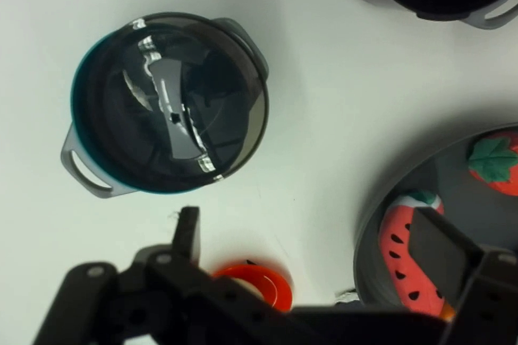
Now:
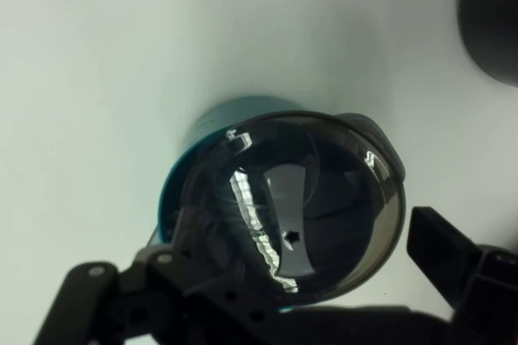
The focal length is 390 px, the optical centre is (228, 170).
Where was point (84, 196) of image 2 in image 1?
[21, 112]
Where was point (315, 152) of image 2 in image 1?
[192, 49]
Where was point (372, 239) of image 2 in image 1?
[247, 128]
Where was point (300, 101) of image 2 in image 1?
hidden
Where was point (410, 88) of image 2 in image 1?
[303, 14]
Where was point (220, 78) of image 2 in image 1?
[136, 2]
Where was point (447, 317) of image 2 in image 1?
[348, 225]
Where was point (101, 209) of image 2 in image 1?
[38, 125]
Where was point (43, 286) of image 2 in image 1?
out of view
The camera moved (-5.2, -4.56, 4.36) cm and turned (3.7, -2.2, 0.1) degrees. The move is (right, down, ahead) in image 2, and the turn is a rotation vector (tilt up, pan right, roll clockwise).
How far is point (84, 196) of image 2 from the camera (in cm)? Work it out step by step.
Match in image 1: (21, 112)
Lens distortion: small
Without the rotation = (21, 112) rotated by (-3.7, 2.2, -0.1) degrees = (41, 139)
Parallax in y = 139 - 196 = -57 px
Pixels from centre = 139 - 170 = -31 px
Depth = (focal length * move down - pixels from centre * move ahead) / parallax = (390 * (-4.56) - (-31) * 4.36) / (-57) = (-1778.4 - (-135.16)) / (-57) = -1643.24 / (-57) = 28.8 cm
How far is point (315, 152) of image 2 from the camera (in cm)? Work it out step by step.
Match in image 1: (192, 49)
Lens distortion: small
Without the rotation = (192, 49) rotated by (-3.7, 2.2, -0.1) degrees = (207, 76)
Parallax in x = 207 - 315 = -108 px
Pixels from centre = 207 - 228 = -21 px
Depth = (focal length * move right - pixels from centre * move ahead) / parallax = (390 * (-5.2) - (-21) * 4.36) / (-108) = (-2028 - (-91.56)) / (-108) = -1936.44 / (-108) = 17.9 cm
